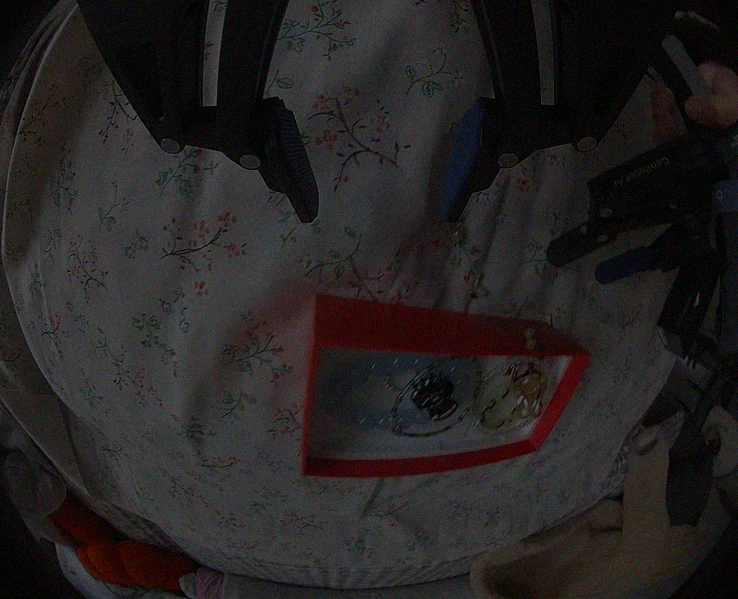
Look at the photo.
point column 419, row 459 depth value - 16 cm
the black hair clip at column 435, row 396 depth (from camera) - 14 cm
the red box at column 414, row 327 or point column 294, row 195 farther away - the red box at column 414, row 327
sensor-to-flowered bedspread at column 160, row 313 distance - 15 cm
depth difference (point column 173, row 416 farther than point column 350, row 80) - 5 cm
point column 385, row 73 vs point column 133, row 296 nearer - point column 385, row 73
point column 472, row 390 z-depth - 16 cm
